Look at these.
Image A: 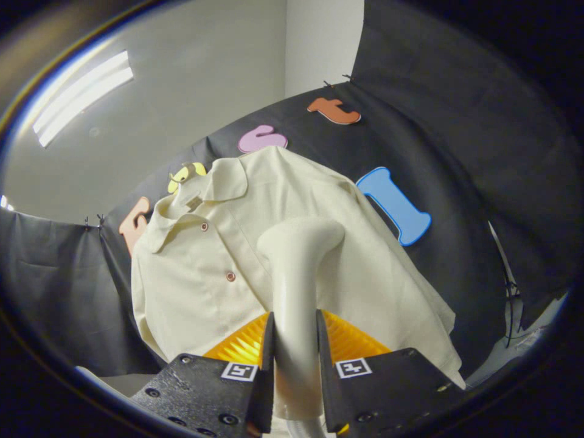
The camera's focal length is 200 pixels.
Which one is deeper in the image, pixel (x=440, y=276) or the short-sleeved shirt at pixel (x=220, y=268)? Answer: pixel (x=440, y=276)
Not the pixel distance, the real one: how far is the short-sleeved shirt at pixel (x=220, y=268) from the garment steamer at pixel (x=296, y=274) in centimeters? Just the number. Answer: 14.7
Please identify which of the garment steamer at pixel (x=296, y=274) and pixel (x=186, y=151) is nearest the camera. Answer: garment steamer at pixel (x=296, y=274)
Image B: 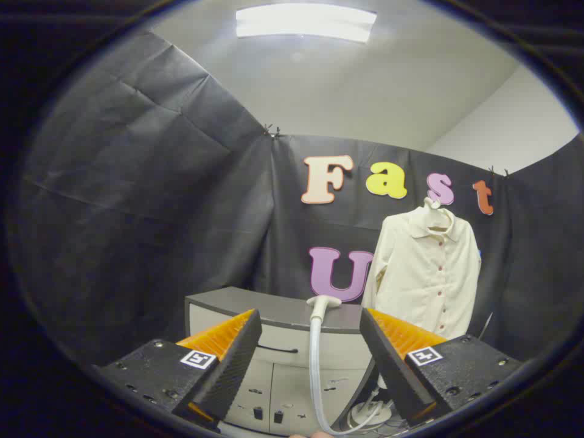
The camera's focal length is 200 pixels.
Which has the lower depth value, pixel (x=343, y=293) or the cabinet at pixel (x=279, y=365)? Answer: cabinet at pixel (x=279, y=365)
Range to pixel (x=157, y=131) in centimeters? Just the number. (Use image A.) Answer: 149.7
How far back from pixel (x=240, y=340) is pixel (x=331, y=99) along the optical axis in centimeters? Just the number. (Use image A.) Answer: 75.4
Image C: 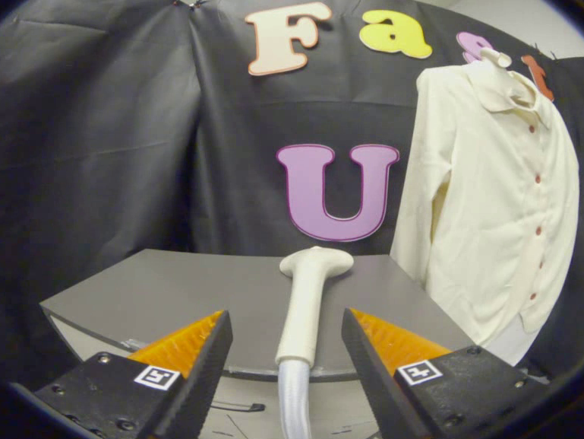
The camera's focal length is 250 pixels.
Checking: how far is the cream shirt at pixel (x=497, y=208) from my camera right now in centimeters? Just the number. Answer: 27.0
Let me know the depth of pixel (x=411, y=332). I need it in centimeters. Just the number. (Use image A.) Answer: 16.3
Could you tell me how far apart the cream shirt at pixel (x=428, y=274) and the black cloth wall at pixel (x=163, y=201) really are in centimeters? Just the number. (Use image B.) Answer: 88.7
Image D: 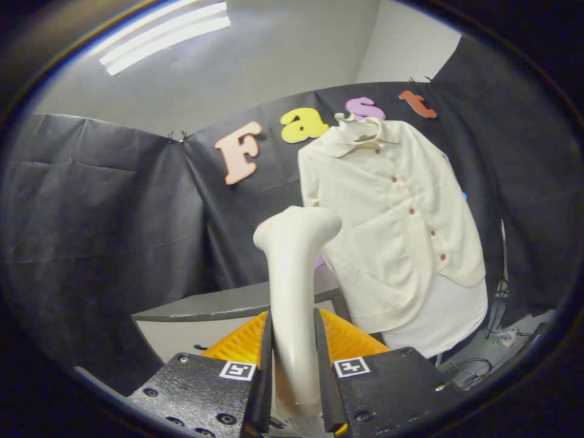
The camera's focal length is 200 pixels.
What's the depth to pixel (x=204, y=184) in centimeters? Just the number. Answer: 89.9
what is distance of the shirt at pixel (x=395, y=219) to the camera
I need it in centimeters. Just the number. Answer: 41.9
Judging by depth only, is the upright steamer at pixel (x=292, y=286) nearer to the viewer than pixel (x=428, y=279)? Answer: Yes
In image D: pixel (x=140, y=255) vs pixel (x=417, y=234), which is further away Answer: pixel (x=140, y=255)
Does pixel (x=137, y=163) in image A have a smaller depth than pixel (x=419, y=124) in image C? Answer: No
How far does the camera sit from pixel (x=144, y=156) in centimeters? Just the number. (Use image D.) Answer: 71.2
